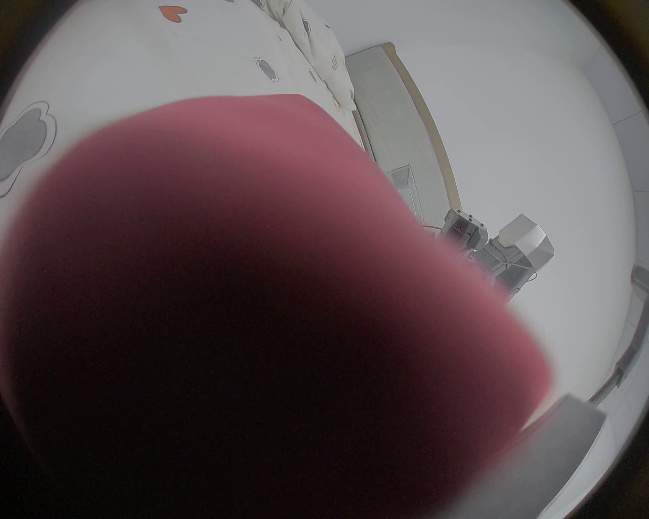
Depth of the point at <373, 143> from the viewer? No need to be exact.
Approx. 81 cm

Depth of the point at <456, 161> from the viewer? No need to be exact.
Approx. 75 cm

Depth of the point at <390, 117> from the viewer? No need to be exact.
Approx. 73 cm

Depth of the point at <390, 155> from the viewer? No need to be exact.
Approx. 78 cm

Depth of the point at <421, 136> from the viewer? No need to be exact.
Approx. 69 cm

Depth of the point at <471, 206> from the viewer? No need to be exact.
Approx. 77 cm

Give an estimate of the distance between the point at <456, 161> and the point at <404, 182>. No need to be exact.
Approx. 68 cm

